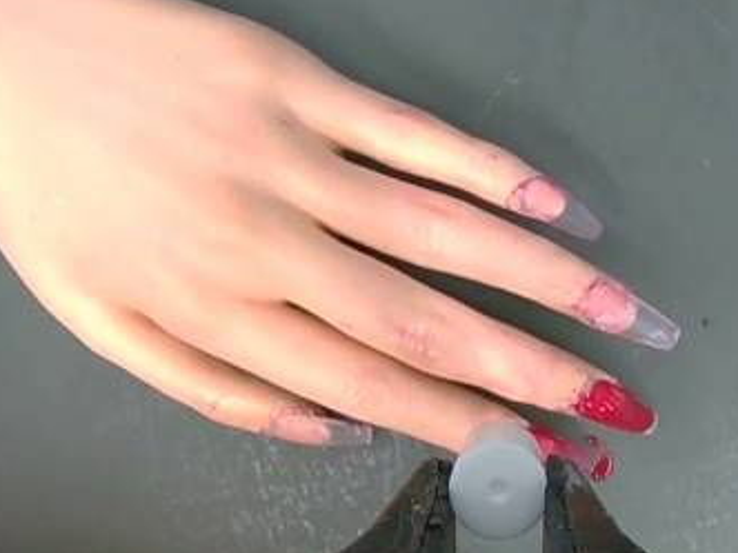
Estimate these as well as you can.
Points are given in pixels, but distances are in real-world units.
the spot at (278,367) to the spot at (445,21) straight line: 90 millimetres.
distance between the spot at (316,194) and the spot at (252,478): 85 millimetres.
Euclidean distance the spot at (43,478) to the spot at (321,227): 119 millimetres.
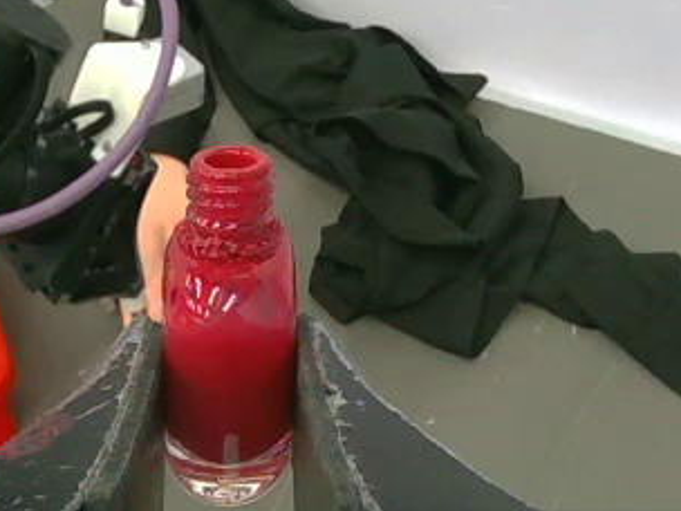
the spot at (99,191) to the spot at (417,106) straight line: 316 millimetres.
distance between the spot at (216,178) and the spot at (122,236): 398 millimetres.
Euclidean distance the spot at (182,377) to the spot at (451,335): 484 millimetres.
